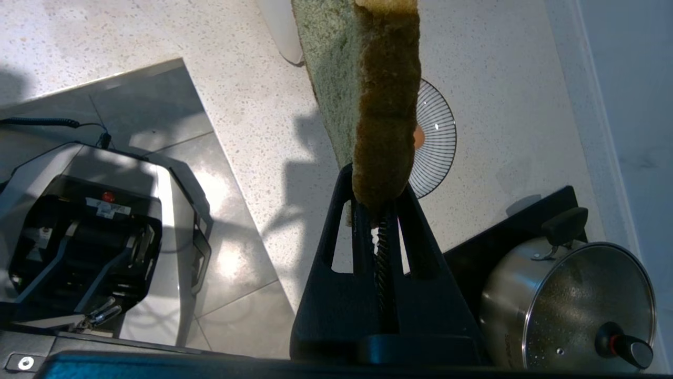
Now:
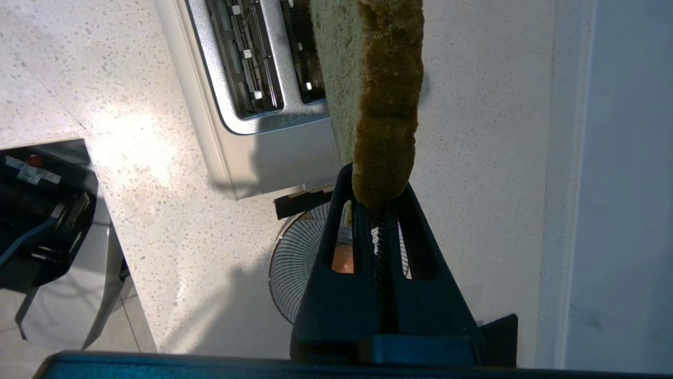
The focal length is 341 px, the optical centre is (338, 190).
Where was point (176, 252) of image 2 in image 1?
[261, 150]
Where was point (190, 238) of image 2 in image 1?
[269, 136]
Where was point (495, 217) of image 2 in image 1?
[518, 92]
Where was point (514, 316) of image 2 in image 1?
[569, 187]
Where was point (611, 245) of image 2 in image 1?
[630, 79]
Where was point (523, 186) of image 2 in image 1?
[533, 61]
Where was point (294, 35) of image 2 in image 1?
out of view
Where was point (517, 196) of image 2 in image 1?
[530, 70]
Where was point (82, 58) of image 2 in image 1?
[171, 3]
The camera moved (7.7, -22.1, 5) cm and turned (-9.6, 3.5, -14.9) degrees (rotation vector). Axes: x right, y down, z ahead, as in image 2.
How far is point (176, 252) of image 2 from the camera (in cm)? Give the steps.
Same point in image 1: (261, 150)
Lens distortion: small
Corrected for the turn = (261, 150) rotated by (9.6, -3.5, 14.9) degrees = (257, 67)
Parallax in y = 67 - 252 = -185 px
Pixels from centre = 67 - 190 = -123 px
Depth = (focal length * move down - pixels from centre * move ahead) / parallax = (341 * (-22.1) - (-123) * 5) / (-185) = (-7536.1 - (-615)) / (-185) = -6921.1 / (-185) = 37.4 cm
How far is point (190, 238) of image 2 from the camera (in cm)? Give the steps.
Same point in image 1: (269, 136)
Lens distortion: small
Corrected for the turn = (269, 136) rotated by (9.6, -3.5, 14.9) degrees = (268, 55)
Parallax in y = 55 - 238 = -183 px
Pixels from centre = 55 - 190 = -135 px
Depth = (focal length * move down - pixels from centre * move ahead) / parallax = (341 * (-22.1) - (-135) * 5) / (-183) = (-7536.1 - (-675)) / (-183) = -6861.1 / (-183) = 37.5 cm
